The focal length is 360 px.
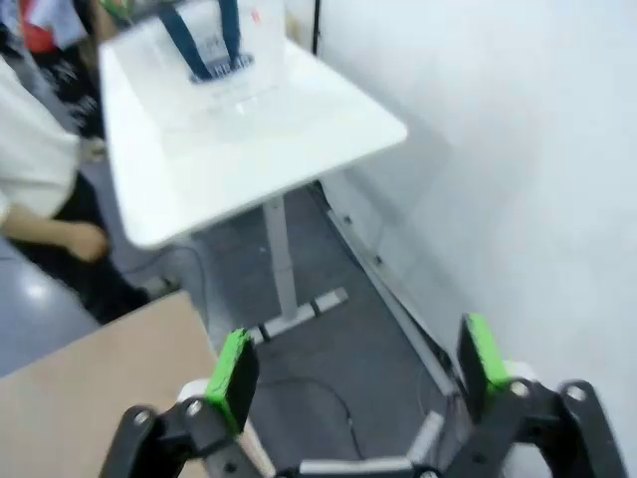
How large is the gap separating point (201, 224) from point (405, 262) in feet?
2.73

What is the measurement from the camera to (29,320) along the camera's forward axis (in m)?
1.33

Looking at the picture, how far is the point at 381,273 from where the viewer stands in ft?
4.54

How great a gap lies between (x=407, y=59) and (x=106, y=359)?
93.7 cm

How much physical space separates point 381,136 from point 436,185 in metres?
0.32

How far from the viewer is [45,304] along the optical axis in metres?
1.39

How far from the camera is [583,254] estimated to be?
1.872ft

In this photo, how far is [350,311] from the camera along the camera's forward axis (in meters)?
1.37

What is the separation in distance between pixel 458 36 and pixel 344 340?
1056 millimetres

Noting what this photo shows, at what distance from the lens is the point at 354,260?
58.95 inches

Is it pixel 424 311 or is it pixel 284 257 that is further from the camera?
pixel 424 311

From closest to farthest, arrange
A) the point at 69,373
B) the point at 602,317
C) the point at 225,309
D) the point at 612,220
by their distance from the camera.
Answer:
the point at 69,373 → the point at 612,220 → the point at 602,317 → the point at 225,309

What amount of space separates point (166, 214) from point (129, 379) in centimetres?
28.3

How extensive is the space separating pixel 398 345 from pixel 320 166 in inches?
34.55

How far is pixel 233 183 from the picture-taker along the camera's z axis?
61.4cm

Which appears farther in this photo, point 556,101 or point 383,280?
point 383,280

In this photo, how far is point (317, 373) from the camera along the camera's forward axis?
48.43 inches

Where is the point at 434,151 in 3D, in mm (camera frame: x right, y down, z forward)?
(304, -249, 898)

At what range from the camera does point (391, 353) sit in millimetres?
1274

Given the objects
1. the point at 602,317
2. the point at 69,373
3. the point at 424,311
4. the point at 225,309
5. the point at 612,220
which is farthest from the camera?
the point at 225,309

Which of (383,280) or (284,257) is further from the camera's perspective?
(383,280)

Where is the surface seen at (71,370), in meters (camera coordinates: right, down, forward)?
(-0.353, 0.177, 0.406)

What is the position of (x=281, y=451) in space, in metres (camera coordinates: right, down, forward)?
(-0.127, 0.688, 1.071)
